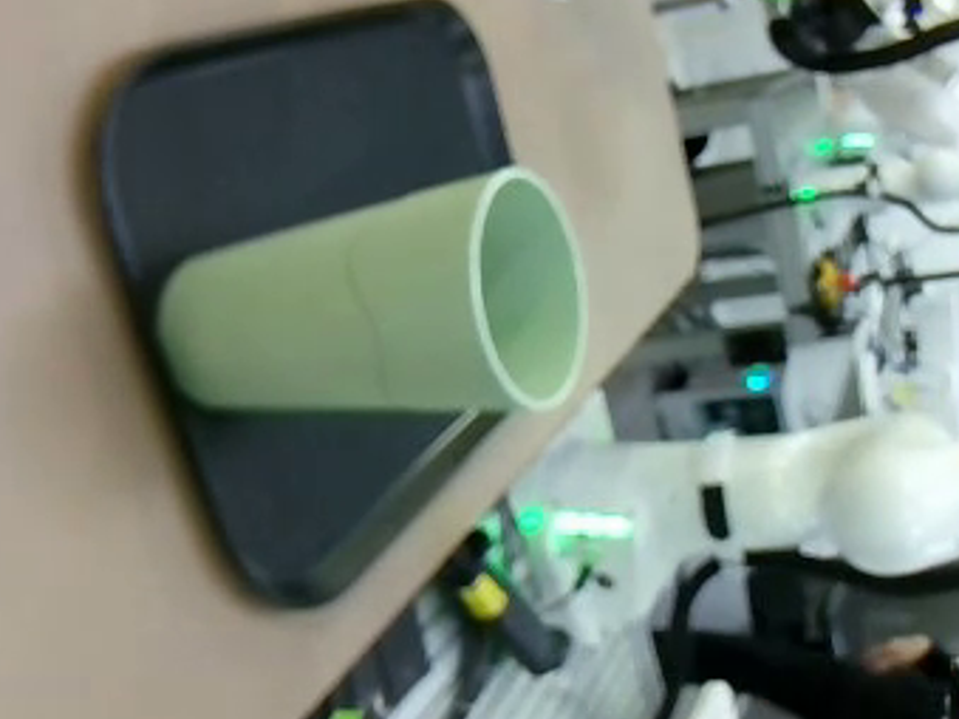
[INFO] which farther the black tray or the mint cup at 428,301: the black tray
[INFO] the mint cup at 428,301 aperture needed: 7.3 centimetres
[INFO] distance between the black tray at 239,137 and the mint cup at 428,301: 18.2 centimetres
